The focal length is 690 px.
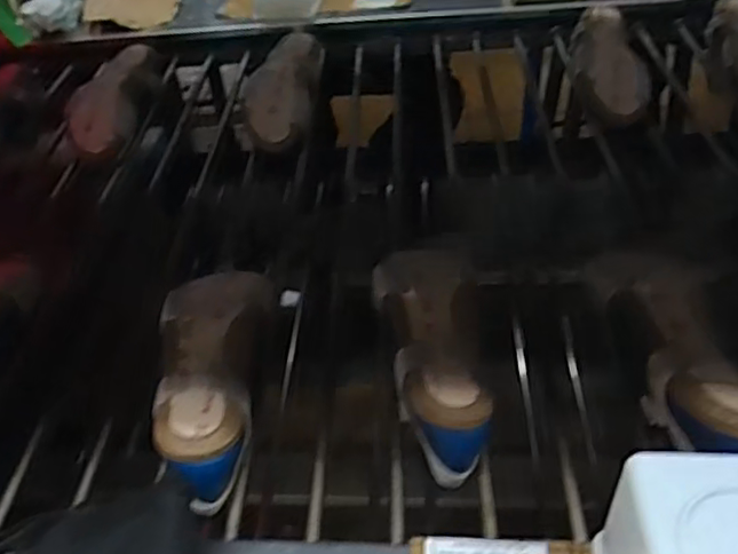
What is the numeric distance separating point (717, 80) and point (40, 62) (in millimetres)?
1078

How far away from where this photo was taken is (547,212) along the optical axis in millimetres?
897

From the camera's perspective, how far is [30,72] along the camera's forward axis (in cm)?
116.9

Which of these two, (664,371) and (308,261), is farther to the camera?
(308,261)

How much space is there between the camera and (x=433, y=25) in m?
1.239

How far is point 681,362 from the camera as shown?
53.5cm

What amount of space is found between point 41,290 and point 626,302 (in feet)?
1.862

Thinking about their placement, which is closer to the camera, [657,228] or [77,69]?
[657,228]

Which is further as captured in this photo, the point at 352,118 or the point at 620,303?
the point at 352,118

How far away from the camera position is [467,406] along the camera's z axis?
1.675ft

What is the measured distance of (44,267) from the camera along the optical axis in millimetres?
722

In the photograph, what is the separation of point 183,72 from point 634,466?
106.1cm

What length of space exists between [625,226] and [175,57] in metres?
0.784

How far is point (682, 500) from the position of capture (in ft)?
1.143

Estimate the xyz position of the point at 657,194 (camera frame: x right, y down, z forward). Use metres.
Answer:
(0.376, -0.108, 0.927)

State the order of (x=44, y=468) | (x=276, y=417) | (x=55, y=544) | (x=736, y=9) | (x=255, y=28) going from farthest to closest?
(x=255, y=28) > (x=736, y=9) > (x=276, y=417) > (x=44, y=468) > (x=55, y=544)

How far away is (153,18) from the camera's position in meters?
1.261

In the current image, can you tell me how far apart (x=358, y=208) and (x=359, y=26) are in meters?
0.391

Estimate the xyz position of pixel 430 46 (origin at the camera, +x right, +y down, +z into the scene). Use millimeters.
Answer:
(103, -387, 1171)

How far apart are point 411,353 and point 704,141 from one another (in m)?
0.560

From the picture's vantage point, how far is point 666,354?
539 millimetres

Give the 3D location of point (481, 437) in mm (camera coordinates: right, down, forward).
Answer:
(87, 126, 547)

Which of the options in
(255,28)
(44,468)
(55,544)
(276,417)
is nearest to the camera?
(55,544)
